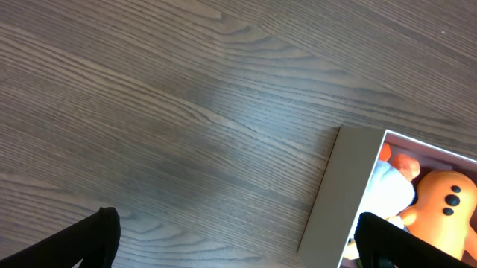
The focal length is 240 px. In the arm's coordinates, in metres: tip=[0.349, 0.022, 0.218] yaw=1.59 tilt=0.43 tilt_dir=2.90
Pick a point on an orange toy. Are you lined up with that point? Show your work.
Orange toy: pixel (436, 219)
Going straight down, the gripper lands at: (218, 153)
Error right in the image: about 0.271 m
Error up in the image: about -0.077 m
Image right, in the arm's axes = (cos(yaw), sin(yaw)) = (cos(1.59), sin(1.59)) = (-0.019, 1.000)
Image up, in the arm's axes = (-sin(yaw), cos(yaw)) = (-1.000, -0.019)
Move = error right * image right + error up * image up = 0.271 * (-0.019, 1.000) + (-0.077) * (-1.000, -0.019) = (0.072, 0.272) m
Goal = tip + move = (0.349, 0.022) + (0.072, 0.272) = (0.421, 0.294) m
Distance to move = sqrt(0.072^2 + 0.272^2) = 0.281 m
Lined up (within 0.02 m)? 0.281 >= 0.02, so no
